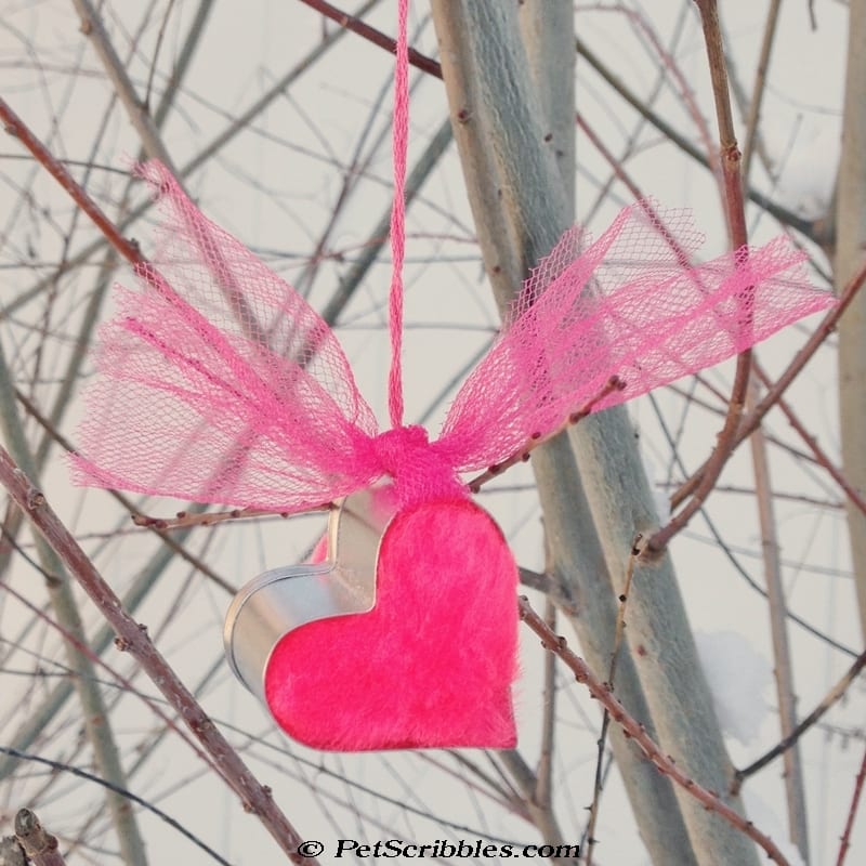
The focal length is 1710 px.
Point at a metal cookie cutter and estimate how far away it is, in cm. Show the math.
Pixel: (307, 589)
Endpoints: (230, 665), (392, 509)
Apparent size = √((392 - 230)² + (665 - 509)²) = 225 px
Actual size ≈ 5.1 cm
Distance from the camera = focal length · actual size / apparent size = 1710 · 5.1 / 225 = 38.8 cm
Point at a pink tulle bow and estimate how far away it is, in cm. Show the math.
Pixel: (304, 405)
Endpoints: (88, 410), (829, 297)
Apparent size = √((829 - 88)² + (410 - 297)²) = 750 px
Actual size ≈ 18.1 cm
Distance from the camera = focal length · actual size / apparent size = 1710 · 18.1 / 750 = 41.3 cm
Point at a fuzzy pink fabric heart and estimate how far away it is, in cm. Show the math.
Pixel: (410, 644)
Endpoints: (313, 746), (506, 545)
Apparent size = √((506 - 313)² + (746 - 545)²) = 279 px
Actual size ≈ 6.4 cm
Distance from the camera = focal length · actual size / apparent size = 1710 · 6.4 / 279 = 39.2 cm
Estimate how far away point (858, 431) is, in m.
0.579
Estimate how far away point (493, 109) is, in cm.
47.4
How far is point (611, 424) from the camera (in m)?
0.491
